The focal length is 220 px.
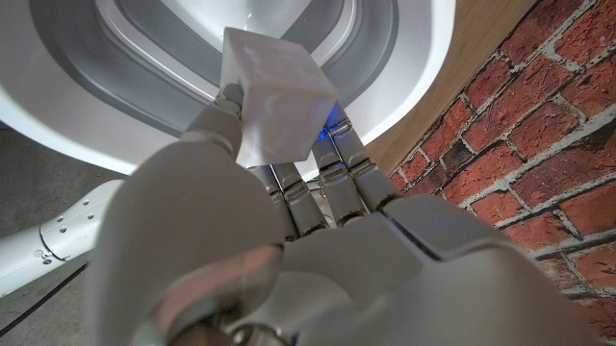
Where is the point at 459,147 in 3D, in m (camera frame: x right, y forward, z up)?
(0.381, 0.526, 0.069)

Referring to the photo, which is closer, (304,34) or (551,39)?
(304,34)

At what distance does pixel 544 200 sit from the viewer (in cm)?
40.1

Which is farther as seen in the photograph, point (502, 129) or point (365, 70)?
point (502, 129)

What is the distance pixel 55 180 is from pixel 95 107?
0.869 metres

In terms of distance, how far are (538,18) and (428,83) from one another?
0.408m

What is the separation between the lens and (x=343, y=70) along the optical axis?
21.9 centimetres

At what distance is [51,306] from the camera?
0.567 meters

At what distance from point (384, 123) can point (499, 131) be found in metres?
0.420

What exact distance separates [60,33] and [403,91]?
0.234 metres

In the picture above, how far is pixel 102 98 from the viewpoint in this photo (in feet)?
0.509

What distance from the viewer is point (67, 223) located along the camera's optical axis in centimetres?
29.9

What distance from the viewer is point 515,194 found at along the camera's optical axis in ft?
1.443

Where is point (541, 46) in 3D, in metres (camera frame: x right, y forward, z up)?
(0.407, 0.369, 0.207)

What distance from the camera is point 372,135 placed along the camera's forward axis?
0.202 m

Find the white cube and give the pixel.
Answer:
(277, 96)

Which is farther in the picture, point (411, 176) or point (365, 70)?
point (411, 176)

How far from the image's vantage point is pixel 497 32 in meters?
0.391
